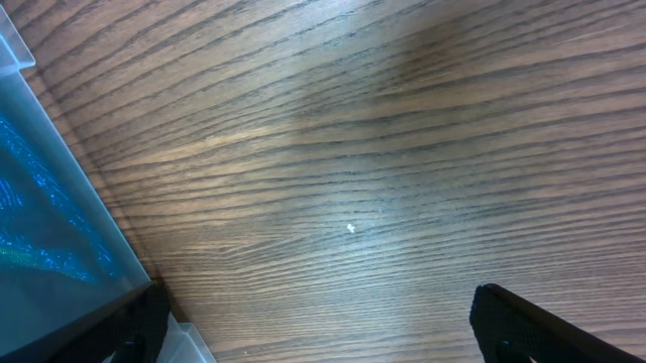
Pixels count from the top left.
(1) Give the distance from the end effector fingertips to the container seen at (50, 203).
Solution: Roughly 20 cm
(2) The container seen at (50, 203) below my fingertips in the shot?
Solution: No
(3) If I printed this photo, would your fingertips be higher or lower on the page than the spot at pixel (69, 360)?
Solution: Higher
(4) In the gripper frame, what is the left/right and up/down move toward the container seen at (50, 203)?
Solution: Left 17 cm, down 3 cm
